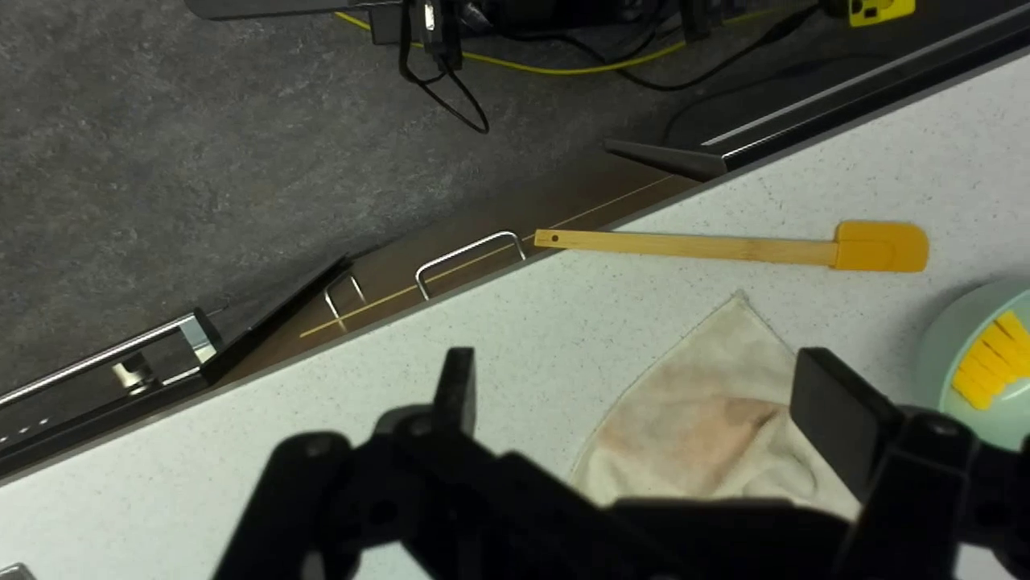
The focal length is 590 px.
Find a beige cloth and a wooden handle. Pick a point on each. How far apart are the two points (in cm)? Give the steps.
Beige cloth: pixel (698, 437), depth ≈ 48.7 cm
Wooden handle: pixel (695, 246), depth ≈ 43.6 cm
Offset in the image plane ≈ 15.5 cm
Depth offset = 48.7 − 43.6 = 5.1 cm
Straight-line distance = √(offset in the image plane² + depth offset²) = √(15.5² + 5.1²) = 16.3 cm
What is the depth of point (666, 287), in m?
0.450
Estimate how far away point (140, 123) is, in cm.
121.9
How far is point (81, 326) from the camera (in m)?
1.353
